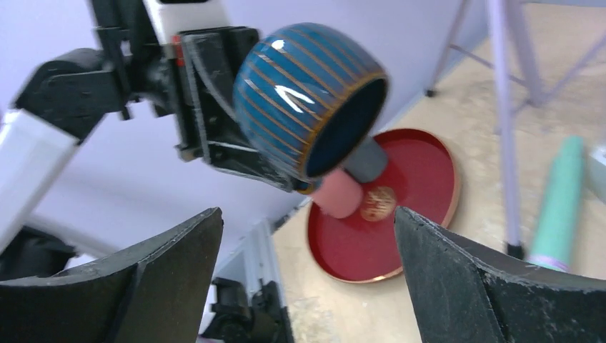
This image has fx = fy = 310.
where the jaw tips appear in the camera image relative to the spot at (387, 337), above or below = above
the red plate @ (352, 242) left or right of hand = right
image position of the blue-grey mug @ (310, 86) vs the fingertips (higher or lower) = higher
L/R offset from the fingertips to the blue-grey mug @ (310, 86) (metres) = right: 0.003
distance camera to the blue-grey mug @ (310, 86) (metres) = 0.149
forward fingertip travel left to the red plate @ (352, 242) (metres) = 0.206
